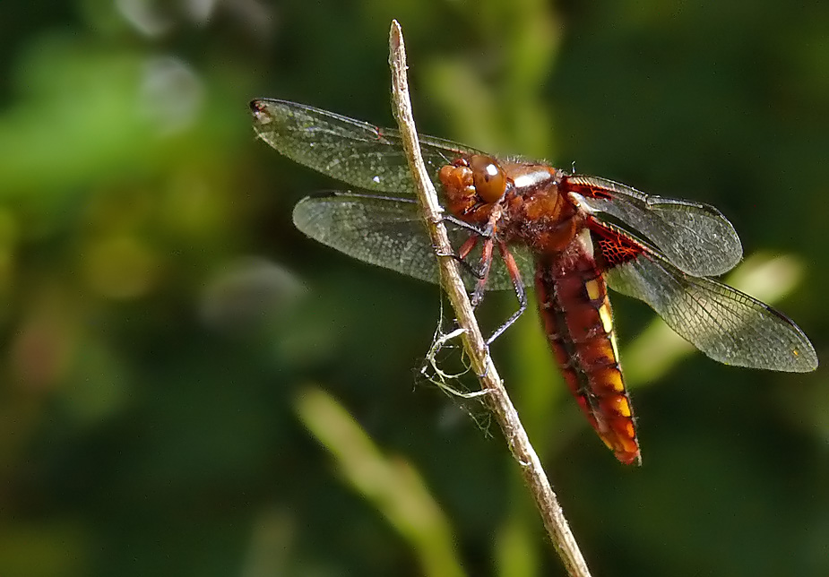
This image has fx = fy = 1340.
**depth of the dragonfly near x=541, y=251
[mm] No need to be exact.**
The dragonfly near x=541, y=251 sits about 139 millimetres away.

